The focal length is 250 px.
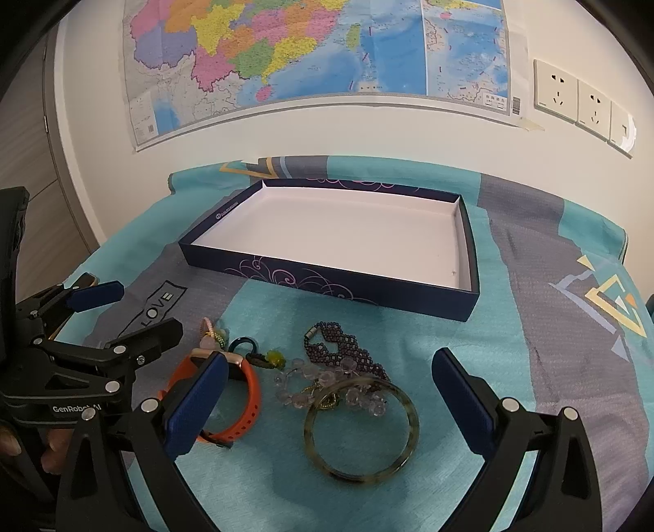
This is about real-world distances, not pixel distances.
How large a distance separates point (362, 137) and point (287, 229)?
0.214m

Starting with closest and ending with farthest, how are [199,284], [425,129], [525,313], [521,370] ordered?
[521,370], [525,313], [199,284], [425,129]

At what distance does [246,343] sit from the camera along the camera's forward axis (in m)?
0.180

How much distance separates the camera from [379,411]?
12.5 centimetres

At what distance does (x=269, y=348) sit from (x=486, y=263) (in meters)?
0.223

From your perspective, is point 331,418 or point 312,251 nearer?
point 331,418

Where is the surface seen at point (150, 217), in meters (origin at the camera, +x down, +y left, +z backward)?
(-0.134, 0.364, -0.405)

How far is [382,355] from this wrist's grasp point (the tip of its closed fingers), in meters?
0.052

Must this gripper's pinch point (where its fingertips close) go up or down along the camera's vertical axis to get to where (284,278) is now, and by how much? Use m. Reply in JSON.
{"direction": "up", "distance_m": 0.040}

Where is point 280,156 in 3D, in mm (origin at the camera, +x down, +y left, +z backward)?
(-236, 90, -421)

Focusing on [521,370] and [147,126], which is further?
[147,126]

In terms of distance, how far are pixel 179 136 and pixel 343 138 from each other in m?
0.417

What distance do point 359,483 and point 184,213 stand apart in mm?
465

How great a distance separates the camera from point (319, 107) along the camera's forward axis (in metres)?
0.345

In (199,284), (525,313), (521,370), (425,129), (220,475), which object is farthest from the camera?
(425,129)

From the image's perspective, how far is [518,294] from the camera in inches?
7.37

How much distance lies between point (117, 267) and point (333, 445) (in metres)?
0.382

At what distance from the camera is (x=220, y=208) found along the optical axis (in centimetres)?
30.2

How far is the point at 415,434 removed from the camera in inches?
4.43

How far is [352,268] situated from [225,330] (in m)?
0.126

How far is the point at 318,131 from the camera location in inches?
14.82

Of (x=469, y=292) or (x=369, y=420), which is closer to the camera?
(x=369, y=420)

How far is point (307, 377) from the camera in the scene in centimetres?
15.5

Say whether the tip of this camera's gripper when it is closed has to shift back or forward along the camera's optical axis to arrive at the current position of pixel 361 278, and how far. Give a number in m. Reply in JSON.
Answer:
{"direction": "forward", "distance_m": 0.054}

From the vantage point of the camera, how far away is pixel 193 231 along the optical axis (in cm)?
26.4

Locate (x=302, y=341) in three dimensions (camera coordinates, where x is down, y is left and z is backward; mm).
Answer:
(42, 19, -179)

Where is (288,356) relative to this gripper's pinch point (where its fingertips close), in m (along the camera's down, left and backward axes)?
(0.015, 0.029, -0.041)
